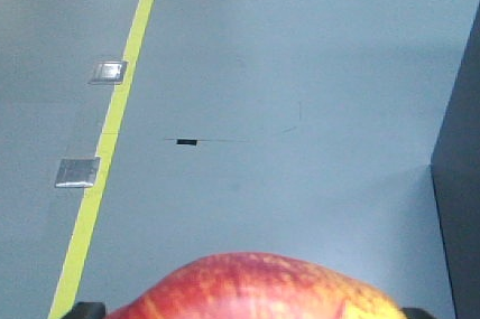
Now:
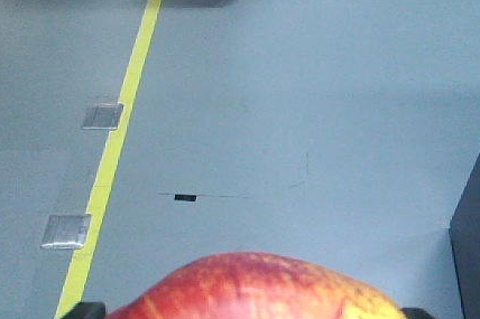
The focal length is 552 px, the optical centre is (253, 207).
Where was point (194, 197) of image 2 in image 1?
[195, 141]
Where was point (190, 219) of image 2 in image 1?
[192, 161]
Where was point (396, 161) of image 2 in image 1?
[382, 108]
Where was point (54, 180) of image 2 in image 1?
[64, 129]
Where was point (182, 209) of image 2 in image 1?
[184, 152]
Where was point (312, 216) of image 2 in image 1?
[304, 156]
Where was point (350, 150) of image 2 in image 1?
[339, 99]
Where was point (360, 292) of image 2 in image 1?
on the gripper
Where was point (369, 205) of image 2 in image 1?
[357, 146]
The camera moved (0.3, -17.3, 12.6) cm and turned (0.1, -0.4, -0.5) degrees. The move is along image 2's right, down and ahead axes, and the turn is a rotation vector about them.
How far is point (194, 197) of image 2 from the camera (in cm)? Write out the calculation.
Same point in image 1: (195, 141)
Lens distortion: small
With the camera's turn undone = (195, 141) rotated by (-0.1, 0.4, 0.5) degrees = (199, 142)
Parallax in y = 142 − 197 = -55 px
Pixels from centre = 142 − 207 = -65 px
Depth = (focal length × move down − pixels from centre × move ahead) ÷ parallax = (552 × (-17.3) − (-65) × 12.6) ÷ (-55) = (-9549.6 − (-819)) ÷ (-55) = -8730.6 ÷ (-55) = 158.7 cm
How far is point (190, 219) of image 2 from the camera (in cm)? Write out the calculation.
Same point in image 1: (192, 161)
Lens distortion: small
With the camera's turn undone = (192, 161) rotated by (-0.1, 0.4, 0.5) degrees = (196, 161)
Parallax in y = 161 − 219 = -58 px
Pixels from centre = 161 − 207 = -46 px
Depth = (focal length × move down − pixels from centre × move ahead) ÷ parallax = (552 × (-17.3) − (-46) × 12.6) ÷ (-58) = (-9549.6 − (-579.6)) ÷ (-58) = -8970 ÷ (-58) = 154.7 cm
